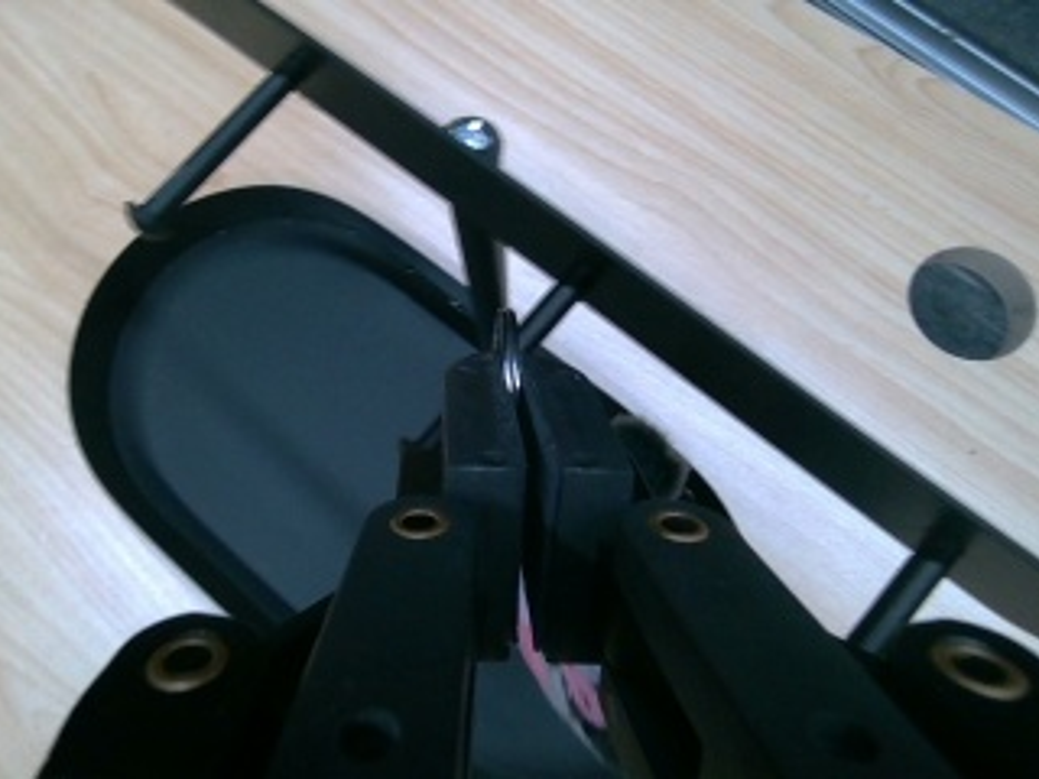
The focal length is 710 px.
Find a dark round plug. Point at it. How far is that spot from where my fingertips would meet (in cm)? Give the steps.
Where the fingertips would meet: at (505, 430), depth ≈ 11.2 cm
Dark round plug: at (969, 303), depth ≈ 29.3 cm
Ahead = object depth - fingertip depth = 29.3 - 11.2 = 18.1 cm
Right of the fingertips ≈ 20.9 cm
Down from the fingertips ≈ -4.2 cm
Distance = sqrt(ahead^2 + right^2 + down^2) = sqrt(18.1^2 + 20.9^2 + (-4.2)^2) = 28.0 cm
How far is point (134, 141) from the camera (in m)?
0.340
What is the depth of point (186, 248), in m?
0.316
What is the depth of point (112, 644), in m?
0.290
